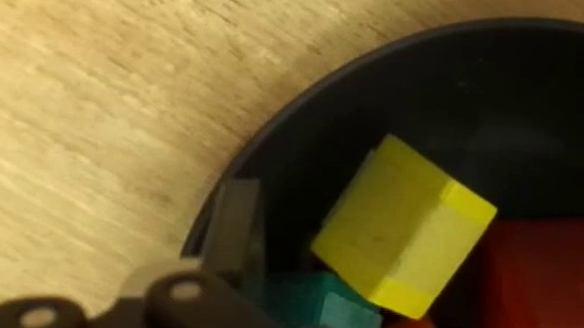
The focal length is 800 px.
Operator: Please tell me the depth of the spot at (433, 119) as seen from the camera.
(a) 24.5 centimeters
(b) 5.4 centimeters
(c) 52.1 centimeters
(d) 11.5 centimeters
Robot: (a)
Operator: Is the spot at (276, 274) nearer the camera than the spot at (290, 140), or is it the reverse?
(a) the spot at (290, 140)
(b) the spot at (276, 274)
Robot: (a)
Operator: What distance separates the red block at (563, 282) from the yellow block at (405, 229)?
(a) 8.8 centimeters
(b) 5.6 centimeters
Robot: (b)
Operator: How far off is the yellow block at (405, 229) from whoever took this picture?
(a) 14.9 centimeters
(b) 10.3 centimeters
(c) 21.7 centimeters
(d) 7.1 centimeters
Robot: (c)
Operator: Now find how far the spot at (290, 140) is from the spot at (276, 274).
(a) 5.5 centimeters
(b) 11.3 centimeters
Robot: (a)
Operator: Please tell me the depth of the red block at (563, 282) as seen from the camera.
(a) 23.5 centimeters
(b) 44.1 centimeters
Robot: (a)
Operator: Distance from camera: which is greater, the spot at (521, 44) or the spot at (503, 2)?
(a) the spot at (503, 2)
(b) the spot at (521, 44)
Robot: (a)
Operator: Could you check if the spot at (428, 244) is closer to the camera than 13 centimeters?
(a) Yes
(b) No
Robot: (b)
